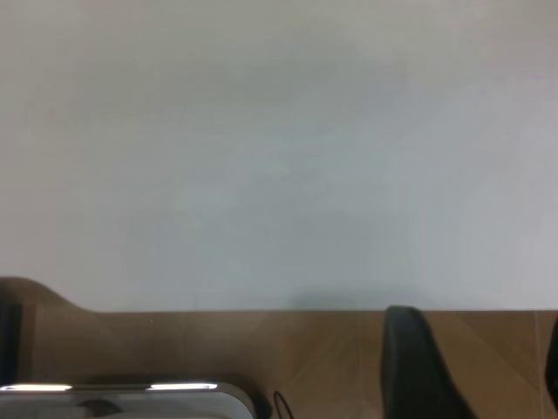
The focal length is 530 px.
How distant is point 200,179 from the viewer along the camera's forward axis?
386 mm

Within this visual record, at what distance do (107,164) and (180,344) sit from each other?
59.5 centimetres

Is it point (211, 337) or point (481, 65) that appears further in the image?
point (211, 337)

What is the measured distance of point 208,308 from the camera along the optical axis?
373 millimetres

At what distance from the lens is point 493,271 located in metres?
0.385

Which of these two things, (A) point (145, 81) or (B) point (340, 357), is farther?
(B) point (340, 357)

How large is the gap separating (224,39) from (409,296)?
0.234 metres

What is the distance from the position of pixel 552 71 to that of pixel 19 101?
39.8cm

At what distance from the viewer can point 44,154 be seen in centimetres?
38.4

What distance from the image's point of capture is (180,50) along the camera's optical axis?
399 millimetres

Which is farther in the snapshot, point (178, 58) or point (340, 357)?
point (340, 357)

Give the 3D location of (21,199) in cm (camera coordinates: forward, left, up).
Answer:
(37.9, 17.9, 1.0)

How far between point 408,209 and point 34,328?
2.478 feet

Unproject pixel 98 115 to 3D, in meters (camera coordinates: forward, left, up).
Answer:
(0.390, 0.129, 0.072)

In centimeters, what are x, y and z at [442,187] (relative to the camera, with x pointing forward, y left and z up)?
(39.2, -12.4, 2.0)

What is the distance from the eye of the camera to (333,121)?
39.6 centimetres

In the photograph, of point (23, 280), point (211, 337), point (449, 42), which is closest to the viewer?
point (23, 280)

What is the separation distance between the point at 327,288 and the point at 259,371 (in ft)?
1.947

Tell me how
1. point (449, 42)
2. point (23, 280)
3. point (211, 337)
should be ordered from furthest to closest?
point (211, 337), point (449, 42), point (23, 280)

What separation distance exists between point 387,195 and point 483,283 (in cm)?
9.2

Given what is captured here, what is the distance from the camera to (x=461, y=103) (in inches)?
15.81

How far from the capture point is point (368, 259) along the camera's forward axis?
1.254 feet

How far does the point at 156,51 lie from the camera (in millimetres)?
399
